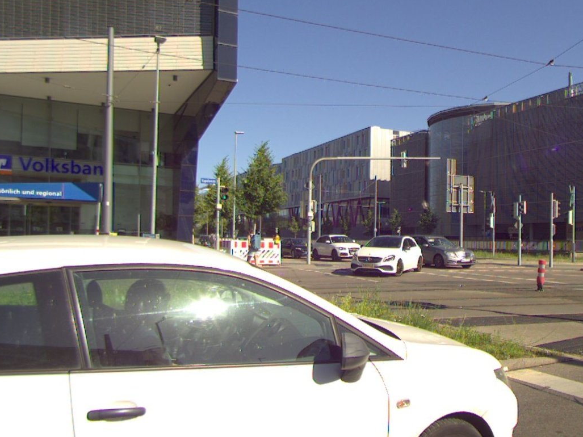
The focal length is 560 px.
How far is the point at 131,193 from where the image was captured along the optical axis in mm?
38769

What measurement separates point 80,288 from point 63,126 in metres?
33.3

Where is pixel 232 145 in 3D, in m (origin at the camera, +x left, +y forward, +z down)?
(4.12, 41.27, -5.03)

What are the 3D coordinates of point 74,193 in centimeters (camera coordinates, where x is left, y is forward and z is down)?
(1112, 3077, -124)

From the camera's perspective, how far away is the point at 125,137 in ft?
126

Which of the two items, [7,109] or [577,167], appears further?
[577,167]

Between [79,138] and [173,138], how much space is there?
6.40 metres

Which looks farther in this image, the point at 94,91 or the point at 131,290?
the point at 94,91

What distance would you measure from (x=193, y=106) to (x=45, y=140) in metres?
8.18

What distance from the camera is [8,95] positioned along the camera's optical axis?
32.4 meters

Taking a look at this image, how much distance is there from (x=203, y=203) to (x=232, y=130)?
15.6 m

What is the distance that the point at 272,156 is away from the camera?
37.4 m

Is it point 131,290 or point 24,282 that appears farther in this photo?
point 131,290

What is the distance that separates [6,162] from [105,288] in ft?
108

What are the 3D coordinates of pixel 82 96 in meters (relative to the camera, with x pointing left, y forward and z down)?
(11.39, 32.73, -6.46)

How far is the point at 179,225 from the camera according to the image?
33.2m

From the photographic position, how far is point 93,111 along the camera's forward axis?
1329 inches

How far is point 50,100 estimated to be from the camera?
32800 mm

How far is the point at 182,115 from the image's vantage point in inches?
1400

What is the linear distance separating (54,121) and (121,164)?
405 cm

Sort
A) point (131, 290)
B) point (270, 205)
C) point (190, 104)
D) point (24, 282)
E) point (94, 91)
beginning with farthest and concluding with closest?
point (270, 205)
point (190, 104)
point (94, 91)
point (131, 290)
point (24, 282)

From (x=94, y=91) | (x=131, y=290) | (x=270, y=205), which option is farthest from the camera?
(x=270, y=205)

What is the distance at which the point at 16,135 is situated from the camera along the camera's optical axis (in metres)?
32.3
